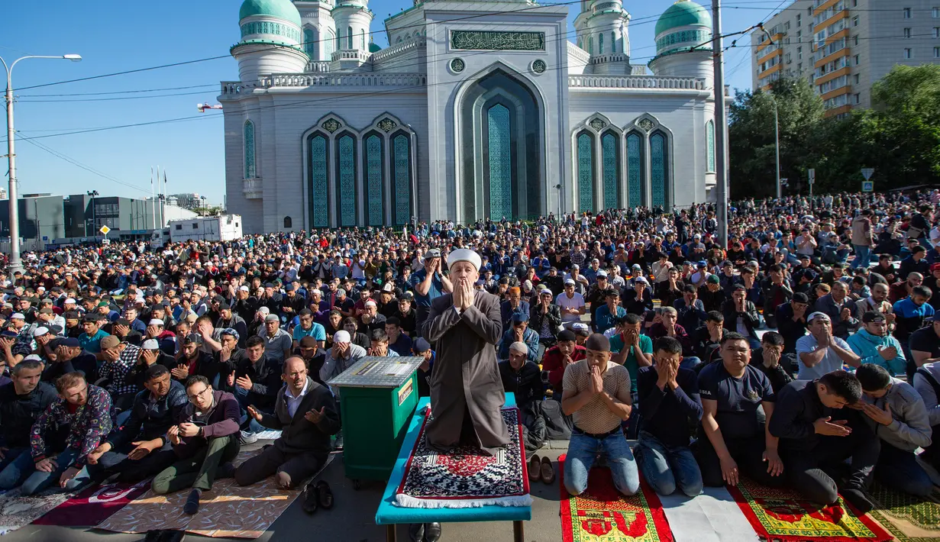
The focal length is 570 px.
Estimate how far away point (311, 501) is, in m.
4.092
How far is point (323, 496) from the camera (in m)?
4.148
